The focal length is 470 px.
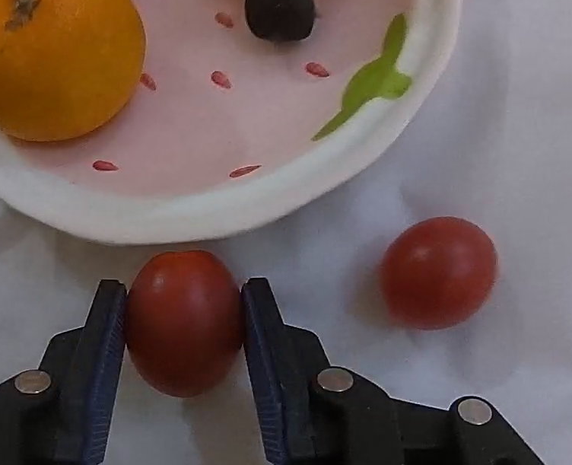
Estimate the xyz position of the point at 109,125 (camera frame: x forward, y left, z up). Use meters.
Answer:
(0.152, 0.061, 0.037)

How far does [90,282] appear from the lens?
0.478 feet

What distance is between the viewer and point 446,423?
0.081m

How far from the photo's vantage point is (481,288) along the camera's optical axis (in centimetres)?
11.4

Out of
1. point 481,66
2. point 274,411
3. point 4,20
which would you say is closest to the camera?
point 274,411

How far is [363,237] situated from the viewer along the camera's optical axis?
0.453 feet

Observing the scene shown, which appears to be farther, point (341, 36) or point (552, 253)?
point (341, 36)

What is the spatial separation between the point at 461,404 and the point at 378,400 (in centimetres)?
1.7

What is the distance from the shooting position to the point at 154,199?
0.438ft

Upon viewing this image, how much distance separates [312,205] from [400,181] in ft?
0.091

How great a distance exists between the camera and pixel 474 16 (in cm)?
13.7

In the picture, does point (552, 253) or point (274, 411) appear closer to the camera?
point (274, 411)

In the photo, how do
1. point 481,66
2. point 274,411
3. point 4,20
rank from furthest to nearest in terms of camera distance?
point 481,66
point 4,20
point 274,411

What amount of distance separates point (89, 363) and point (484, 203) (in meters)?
0.113

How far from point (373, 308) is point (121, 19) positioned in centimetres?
11.6

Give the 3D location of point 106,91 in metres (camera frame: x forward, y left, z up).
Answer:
(0.132, 0.054, 0.043)

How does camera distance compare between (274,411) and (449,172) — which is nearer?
(274,411)

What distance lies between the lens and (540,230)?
126mm

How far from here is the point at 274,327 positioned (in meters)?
0.102

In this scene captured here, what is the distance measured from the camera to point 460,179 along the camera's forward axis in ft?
0.439

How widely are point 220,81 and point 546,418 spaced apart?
152 mm

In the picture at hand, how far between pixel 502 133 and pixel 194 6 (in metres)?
0.118

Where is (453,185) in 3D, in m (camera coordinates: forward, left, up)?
(0.134, -0.051, 0.013)
